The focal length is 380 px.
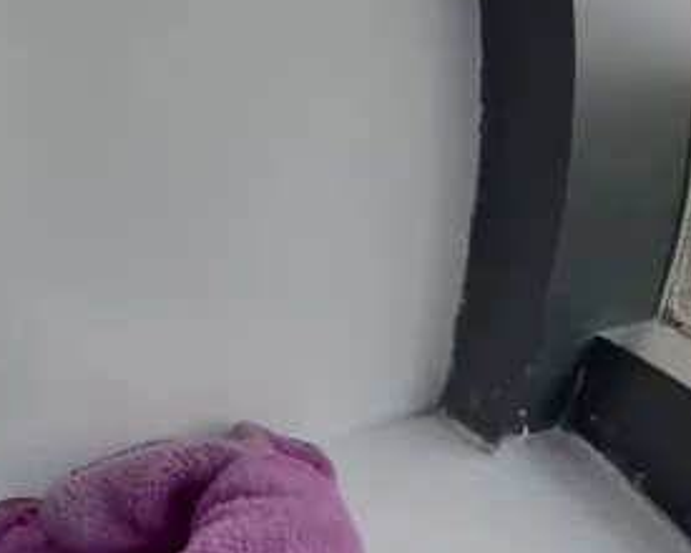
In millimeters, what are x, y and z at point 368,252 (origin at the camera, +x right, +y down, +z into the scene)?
(9, -9, 154)

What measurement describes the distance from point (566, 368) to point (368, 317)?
0.09 m

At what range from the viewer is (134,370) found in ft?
0.40

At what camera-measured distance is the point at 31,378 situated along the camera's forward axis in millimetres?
102

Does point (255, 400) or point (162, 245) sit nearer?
point (162, 245)

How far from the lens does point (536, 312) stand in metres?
0.15

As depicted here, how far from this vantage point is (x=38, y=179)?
95 mm

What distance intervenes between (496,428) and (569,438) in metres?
0.04

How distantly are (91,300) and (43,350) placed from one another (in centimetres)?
2.6

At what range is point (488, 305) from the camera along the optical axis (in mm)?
167

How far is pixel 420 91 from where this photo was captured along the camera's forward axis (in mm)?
147

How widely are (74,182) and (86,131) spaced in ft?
0.05

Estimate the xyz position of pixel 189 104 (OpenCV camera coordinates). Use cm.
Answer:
(-4.5, -5.6, 11.3)

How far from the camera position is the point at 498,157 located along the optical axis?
15.5 centimetres

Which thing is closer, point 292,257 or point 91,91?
point 91,91

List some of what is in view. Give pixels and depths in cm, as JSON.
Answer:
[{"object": "white sill", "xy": [551, 519], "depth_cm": 12.8}, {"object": "white wall", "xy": [126, 116], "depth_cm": 10.5}]

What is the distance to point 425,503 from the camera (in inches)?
5.31

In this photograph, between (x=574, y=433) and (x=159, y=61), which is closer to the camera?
(x=159, y=61)
